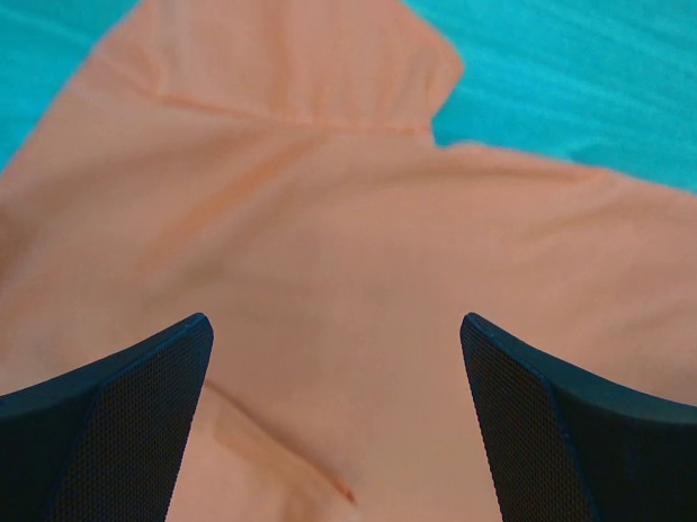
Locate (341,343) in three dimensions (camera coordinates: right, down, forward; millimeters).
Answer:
(-4, 48, 256)

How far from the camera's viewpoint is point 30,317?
0.703 feet

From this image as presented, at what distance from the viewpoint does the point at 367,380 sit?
262mm

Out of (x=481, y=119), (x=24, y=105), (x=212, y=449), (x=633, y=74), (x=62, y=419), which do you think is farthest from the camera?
(x=633, y=74)

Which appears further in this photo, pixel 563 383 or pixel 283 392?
pixel 283 392

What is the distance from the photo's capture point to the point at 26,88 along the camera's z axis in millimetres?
208

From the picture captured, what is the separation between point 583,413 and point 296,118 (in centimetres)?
20.9

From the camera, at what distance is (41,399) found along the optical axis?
79mm

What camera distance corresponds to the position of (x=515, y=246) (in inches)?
11.09

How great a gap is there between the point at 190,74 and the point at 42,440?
20.1 cm

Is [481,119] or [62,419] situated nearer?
[62,419]

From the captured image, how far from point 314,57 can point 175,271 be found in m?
0.14

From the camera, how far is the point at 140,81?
0.22 m

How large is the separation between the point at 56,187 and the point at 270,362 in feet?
0.46

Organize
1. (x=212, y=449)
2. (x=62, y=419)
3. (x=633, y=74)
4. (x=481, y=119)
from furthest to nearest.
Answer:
(x=633, y=74), (x=481, y=119), (x=212, y=449), (x=62, y=419)

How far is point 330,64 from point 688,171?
26.9 centimetres

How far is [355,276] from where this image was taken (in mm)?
255

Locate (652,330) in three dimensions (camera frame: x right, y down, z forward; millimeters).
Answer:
(223, 51, 318)

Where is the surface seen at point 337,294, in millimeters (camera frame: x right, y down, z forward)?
(-6, 19, 253)

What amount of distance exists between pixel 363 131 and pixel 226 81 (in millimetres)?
77

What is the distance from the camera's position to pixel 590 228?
29.6cm

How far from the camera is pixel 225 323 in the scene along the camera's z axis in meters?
0.24
